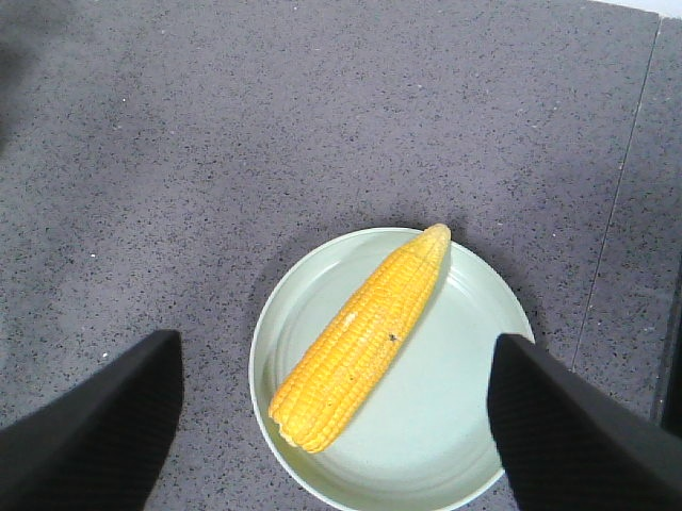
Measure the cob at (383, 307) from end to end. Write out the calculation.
True size: about 18.1 cm
Edge pixels: (287, 441), (444, 225)
Apparent size = sqrt((444 - 287)^2 + (441 - 225)^2) = 267 px
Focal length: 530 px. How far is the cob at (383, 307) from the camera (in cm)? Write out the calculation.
Distance from the camera = focal length * true size / apparent size = 530 * 18.1 / 267 = 35.9 cm
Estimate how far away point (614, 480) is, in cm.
7.2
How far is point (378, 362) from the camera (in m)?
0.35
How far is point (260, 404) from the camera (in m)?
0.36
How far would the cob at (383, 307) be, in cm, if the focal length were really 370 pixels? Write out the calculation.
Distance from the camera = focal length * true size / apparent size = 370 * 18.1 / 267 = 25.1 cm
